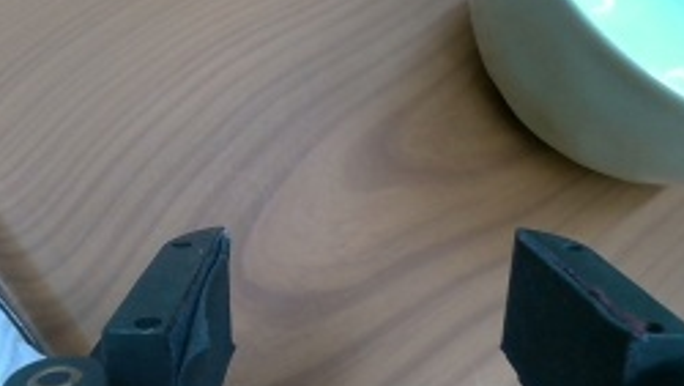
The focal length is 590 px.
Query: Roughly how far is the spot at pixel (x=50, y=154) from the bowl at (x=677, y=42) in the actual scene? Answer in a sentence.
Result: The straight-line distance between the spot at pixel (x=50, y=154) and the bowl at (x=677, y=42) is 192 mm.
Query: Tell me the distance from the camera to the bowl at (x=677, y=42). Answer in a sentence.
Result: In this image, the depth of the bowl at (x=677, y=42) is roughly 199 mm.
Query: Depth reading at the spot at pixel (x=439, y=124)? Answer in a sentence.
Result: Relative to the camera, the spot at pixel (x=439, y=124) sits at a depth of 177 mm.
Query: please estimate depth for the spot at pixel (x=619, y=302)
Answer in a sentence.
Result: The distance between the lens and the spot at pixel (x=619, y=302) is 79 mm.
